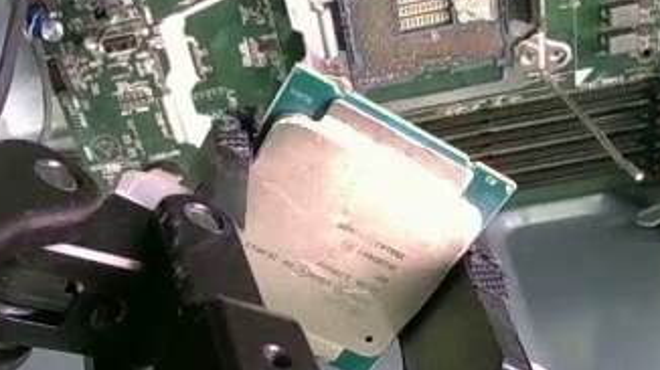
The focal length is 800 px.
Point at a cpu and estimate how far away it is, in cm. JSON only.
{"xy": [363, 249], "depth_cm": 14.8}
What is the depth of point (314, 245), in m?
0.147
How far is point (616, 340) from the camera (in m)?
0.270
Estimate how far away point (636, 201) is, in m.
0.325
